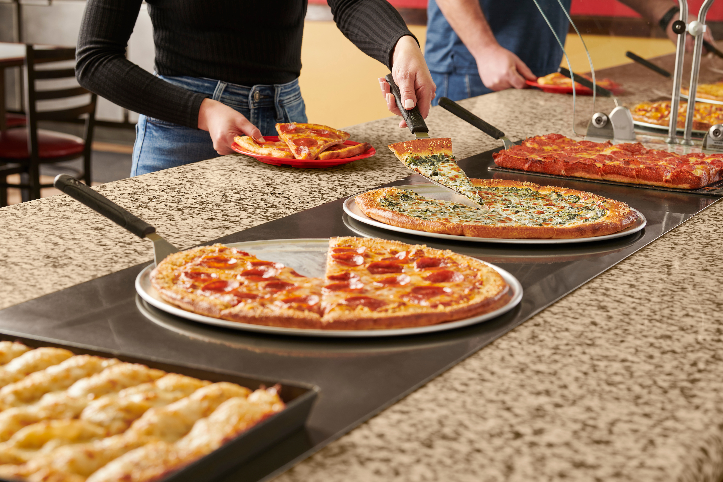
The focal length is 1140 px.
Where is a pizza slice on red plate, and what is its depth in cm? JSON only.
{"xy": [309, 138], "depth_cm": 164.9}
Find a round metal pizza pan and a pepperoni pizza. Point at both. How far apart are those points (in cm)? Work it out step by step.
Round metal pizza pan: at (311, 266), depth ≈ 119.7 cm
Pepperoni pizza: at (342, 289), depth ≈ 112.5 cm
Difference across the image ≈ 3.9 cm
Depth difference = 119.7 - 112.5 = 7.2 cm
Straight-line distance = sqrt(difference across the image^2 + depth difference^2) = sqrt(3.9^2 + 7.2^2) = 8.2 cm
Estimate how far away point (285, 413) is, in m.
0.91
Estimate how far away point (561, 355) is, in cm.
105.6
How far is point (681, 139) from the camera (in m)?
1.95
